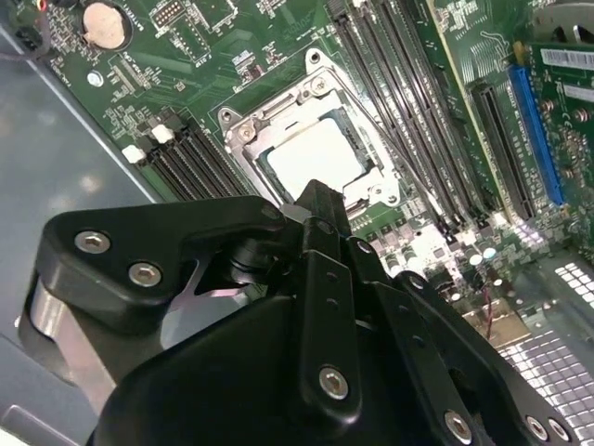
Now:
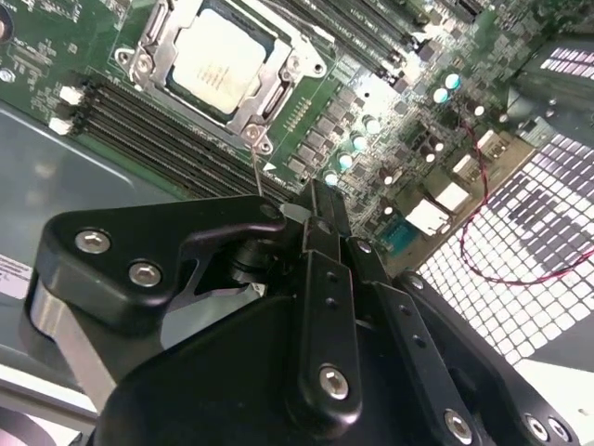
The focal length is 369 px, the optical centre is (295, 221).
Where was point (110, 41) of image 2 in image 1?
[221, 97]
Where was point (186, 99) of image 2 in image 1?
[266, 176]
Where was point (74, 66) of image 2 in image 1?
[171, 101]
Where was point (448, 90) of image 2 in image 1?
[483, 258]
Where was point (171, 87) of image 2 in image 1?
[260, 162]
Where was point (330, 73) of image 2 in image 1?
[399, 206]
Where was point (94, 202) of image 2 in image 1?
hidden
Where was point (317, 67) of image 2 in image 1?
[392, 197]
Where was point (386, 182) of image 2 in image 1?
hidden
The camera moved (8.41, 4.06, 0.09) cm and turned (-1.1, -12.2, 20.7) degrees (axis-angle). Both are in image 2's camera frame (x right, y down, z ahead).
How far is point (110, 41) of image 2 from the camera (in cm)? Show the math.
Same point in image 1: (221, 97)
Lens distortion: small
Corrected for the turn = (221, 97) rotated by (1.1, 12.2, -20.7) degrees = (260, 113)
Parallax in x = 260 - 110 = 150 px
Pixels from centre = 260 - 295 = -35 px
Depth = (focal length * move right - pixels from centre * move ahead) / parallax = (369 * 8.41 - (-35) * 0.09) / 150 = (3103.29 - (-3.15)) / 150 = 3106.44 / 150 = 20.7 cm
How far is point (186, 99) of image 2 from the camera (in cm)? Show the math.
Same point in image 1: (266, 176)
Lens distortion: small
Corrected for the turn = (266, 176) rotated by (1.1, 12.2, -20.7) degrees = (328, 168)
Parallax in x = 328 - 186 = 142 px
Pixels from centre = 328 - 295 = 33 px
Depth = (focal length * move right - pixels from centre * move ahead) / parallax = (369 * 8.41 - 33 * 0.09) / 142 = (3103.29 - 2.97) / 142 = 3100.32 / 142 = 21.8 cm
